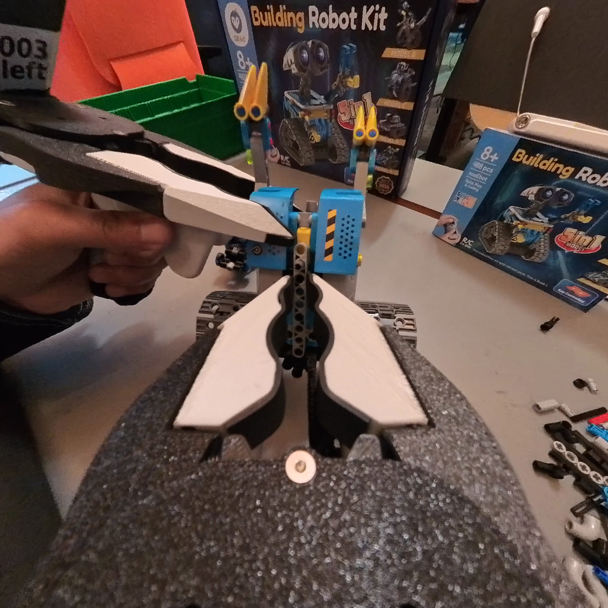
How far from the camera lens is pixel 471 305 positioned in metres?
0.282

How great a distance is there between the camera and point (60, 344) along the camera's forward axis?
265 mm

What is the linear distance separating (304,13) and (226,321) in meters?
0.423

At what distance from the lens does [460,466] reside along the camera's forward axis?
5.5 cm

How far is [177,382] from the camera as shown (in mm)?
74

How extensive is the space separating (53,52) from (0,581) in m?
0.294

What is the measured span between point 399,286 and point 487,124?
20.1 centimetres

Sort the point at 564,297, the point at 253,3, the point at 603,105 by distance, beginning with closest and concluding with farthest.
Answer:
the point at 603,105 → the point at 564,297 → the point at 253,3

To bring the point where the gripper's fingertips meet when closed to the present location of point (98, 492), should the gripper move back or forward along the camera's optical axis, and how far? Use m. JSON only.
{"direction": "back", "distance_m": 0.101}

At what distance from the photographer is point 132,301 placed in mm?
208

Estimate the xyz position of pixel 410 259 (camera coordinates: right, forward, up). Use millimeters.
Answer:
(139, 332, 58)

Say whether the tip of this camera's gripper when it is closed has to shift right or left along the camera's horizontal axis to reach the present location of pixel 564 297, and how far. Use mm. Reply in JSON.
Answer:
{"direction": "right", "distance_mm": 286}

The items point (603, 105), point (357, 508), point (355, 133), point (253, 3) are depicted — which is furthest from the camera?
point (253, 3)

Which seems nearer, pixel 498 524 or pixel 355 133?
pixel 498 524

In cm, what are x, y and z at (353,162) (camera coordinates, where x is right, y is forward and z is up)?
(3.4, 17.6, 9.7)

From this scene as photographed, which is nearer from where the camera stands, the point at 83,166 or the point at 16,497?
the point at 83,166

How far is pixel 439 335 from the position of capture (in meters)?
0.259

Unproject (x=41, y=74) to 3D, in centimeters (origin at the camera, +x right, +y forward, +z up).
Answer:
(-14.3, 13.9, 12.5)

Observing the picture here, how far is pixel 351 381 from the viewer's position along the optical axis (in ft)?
0.243

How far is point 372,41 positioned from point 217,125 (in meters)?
0.309

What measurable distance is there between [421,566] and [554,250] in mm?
352

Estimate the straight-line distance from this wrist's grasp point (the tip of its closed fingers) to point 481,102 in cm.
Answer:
31.3

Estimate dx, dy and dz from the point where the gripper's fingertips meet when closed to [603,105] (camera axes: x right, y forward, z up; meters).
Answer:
(0.259, 0.067, 0.156)

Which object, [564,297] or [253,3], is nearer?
[564,297]

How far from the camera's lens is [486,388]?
0.224m

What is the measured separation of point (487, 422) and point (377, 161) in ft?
1.206

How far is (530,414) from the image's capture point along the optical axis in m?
0.209
